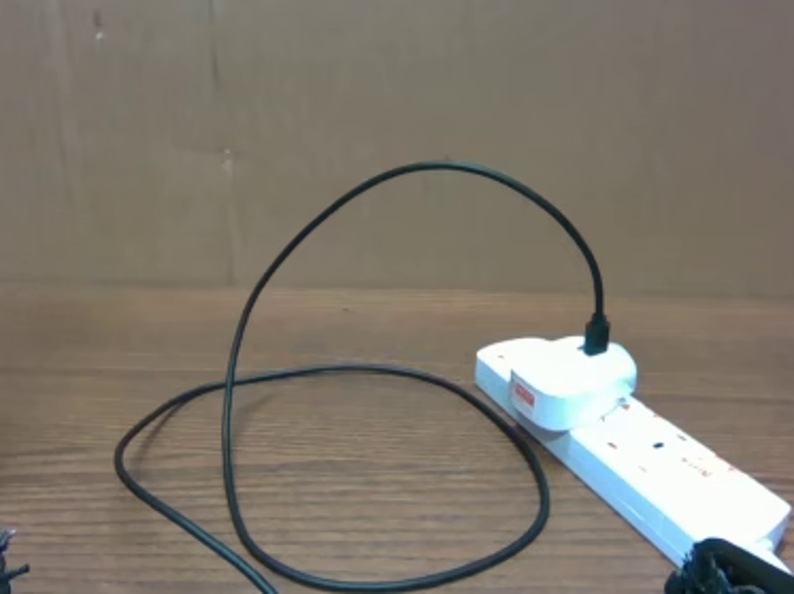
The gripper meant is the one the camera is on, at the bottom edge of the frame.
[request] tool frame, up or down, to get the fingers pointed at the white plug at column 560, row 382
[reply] down
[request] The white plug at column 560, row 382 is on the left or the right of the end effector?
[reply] right
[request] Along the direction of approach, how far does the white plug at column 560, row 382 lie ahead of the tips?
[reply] 265 millimeters
